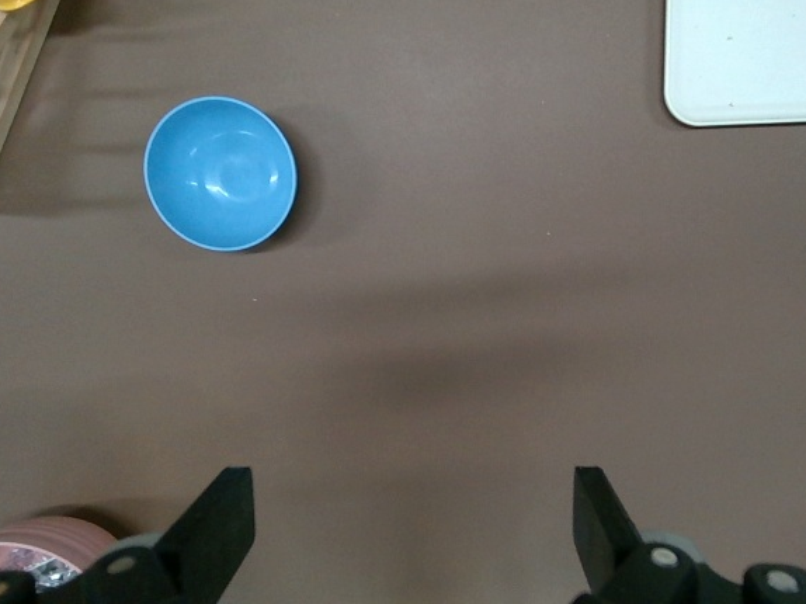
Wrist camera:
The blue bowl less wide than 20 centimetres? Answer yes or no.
Yes.
